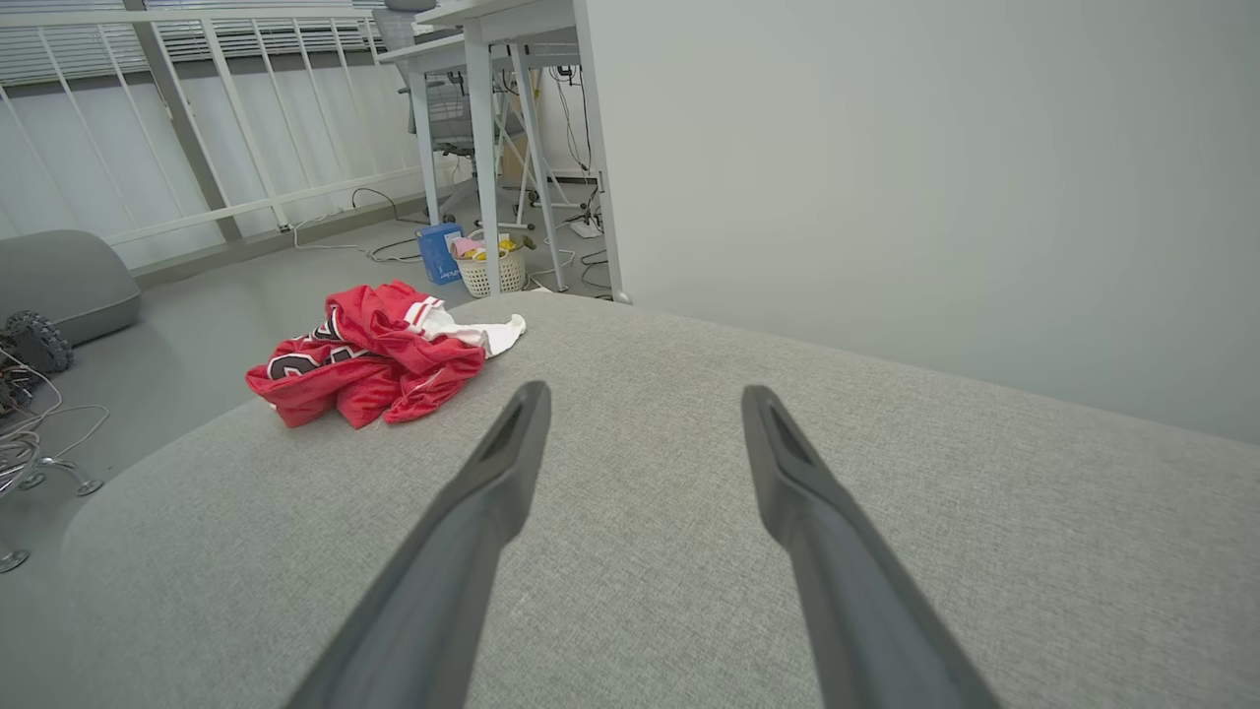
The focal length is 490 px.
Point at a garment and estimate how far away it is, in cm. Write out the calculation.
Position in the image: (387, 360)
Endpoints: (334, 293), (434, 409)
Size in the image = √((434 - 334)² + (409 - 293)²) = 153 px
True size ≈ 11.9 cm
Distance = focal length · true size / size in the image = 490 · 11.9 / 153 = 38.1 cm
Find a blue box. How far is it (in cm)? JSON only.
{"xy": [435, 237], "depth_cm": 170.7}
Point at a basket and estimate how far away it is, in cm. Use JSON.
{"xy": [514, 277], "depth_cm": 159.5}
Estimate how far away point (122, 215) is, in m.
2.013
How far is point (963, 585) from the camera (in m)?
0.207
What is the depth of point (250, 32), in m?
2.131
